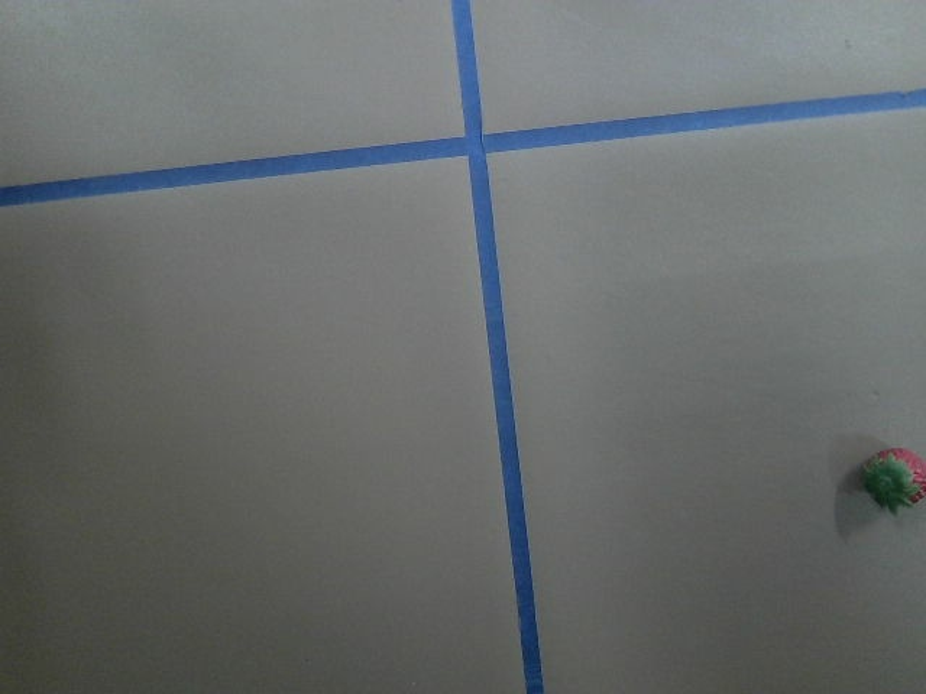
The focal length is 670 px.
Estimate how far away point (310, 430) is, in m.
0.37
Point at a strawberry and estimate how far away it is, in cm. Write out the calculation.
Pixel: (894, 470)
Edges: (894, 448), (894, 512)
Span in pixels = 512 - 448 = 64 px
True span ~ 3.3 cm
Depth = focal length * true span / span in pixels = 670 * 3.3 / 64 = 34.5 cm
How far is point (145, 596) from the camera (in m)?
0.37
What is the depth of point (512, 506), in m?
0.37
